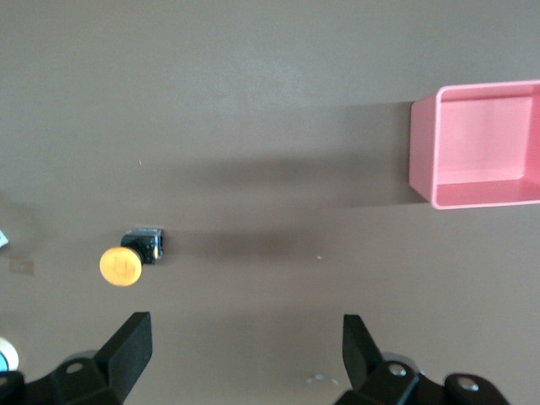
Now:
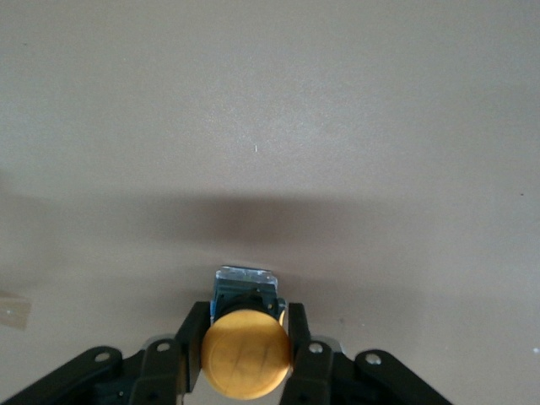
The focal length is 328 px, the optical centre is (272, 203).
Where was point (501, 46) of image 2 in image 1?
[270, 88]
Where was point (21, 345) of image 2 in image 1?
[33, 283]
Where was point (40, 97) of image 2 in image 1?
[15, 147]
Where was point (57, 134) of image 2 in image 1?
[29, 166]
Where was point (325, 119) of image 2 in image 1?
[176, 141]
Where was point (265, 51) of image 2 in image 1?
[135, 106]
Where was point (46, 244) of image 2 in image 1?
[36, 227]
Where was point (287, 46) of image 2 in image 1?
[147, 102]
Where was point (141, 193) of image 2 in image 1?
[82, 194]
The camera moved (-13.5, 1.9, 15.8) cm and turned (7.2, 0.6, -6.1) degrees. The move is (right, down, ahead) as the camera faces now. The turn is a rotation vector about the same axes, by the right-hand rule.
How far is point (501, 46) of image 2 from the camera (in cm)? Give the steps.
Match in image 1: (270, 88)
Lens distortion: small
Without the rotation = (270, 88) rotated by (-7.2, -0.6, 6.1) degrees = (276, 133)
Shift in x = 276 - 501 = -225 px
Pixels from centre = 276 - 272 = 4 px
Depth = (focal length * move right - pixels from centre * move ahead) / shift = (328 * (-13.5) - 4 * 15.8) / (-225) = (-4428 - 63.2) / (-225) = -4491.2 / (-225) = 20.0 cm
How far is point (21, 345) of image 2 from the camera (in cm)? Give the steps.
Match in image 1: (33, 283)
Lens distortion: small
Without the rotation = (33, 283) rotated by (-7.2, -0.6, 6.1) degrees = (9, 301)
Shift in y = 301 - 345 = -44 px
Pixels from centre = 301 - 203 = 98 px
Depth = (focal length * move down - pixels from centre * move ahead) / shift = (328 * 1.9 - 98 * 15.8) / (-44) = (623.2 - 1548.4) / (-44) = -925.2 / (-44) = 21.0 cm
